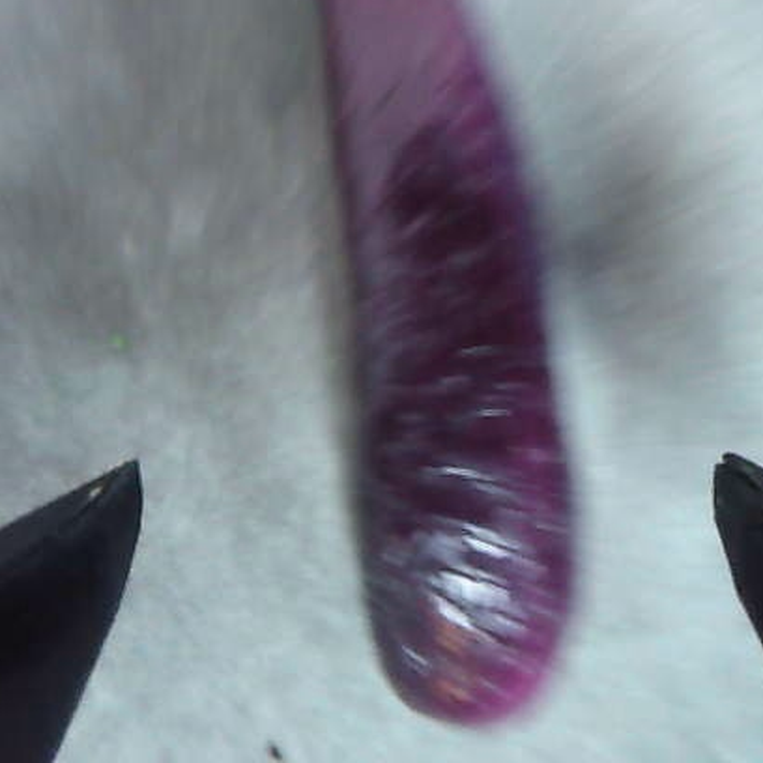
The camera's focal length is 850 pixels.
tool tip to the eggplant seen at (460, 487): 11 mm
